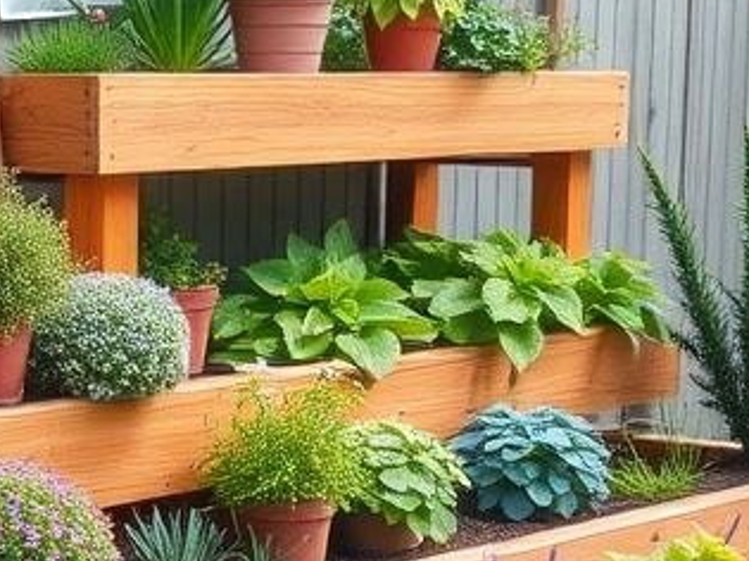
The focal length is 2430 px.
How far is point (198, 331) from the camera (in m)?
4.418
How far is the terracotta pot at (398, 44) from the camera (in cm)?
478.9
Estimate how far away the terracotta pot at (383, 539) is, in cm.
447.7
